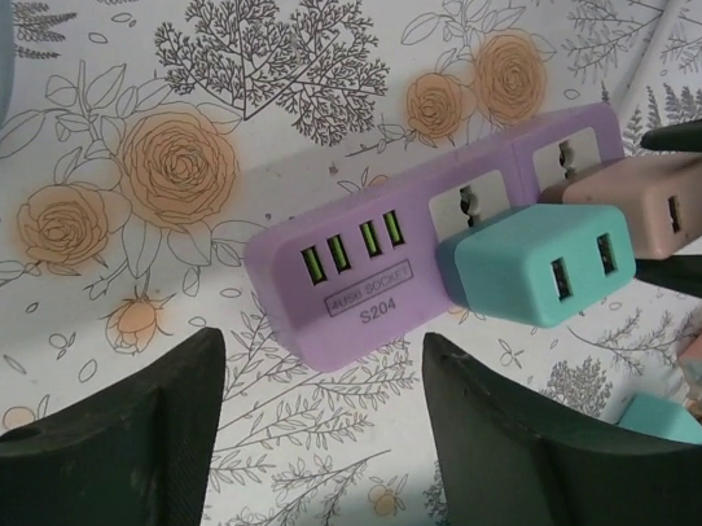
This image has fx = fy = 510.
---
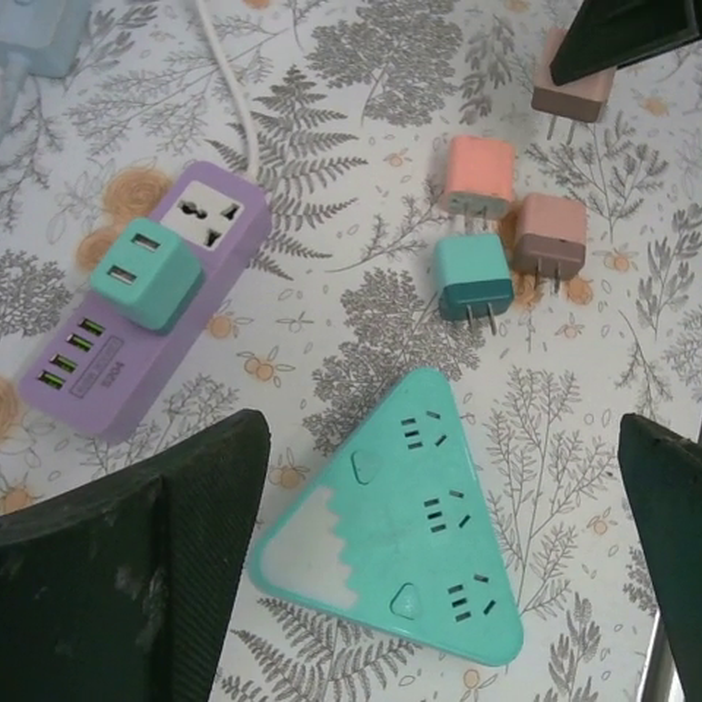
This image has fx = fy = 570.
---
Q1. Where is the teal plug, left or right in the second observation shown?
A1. left

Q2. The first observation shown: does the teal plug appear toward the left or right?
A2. right

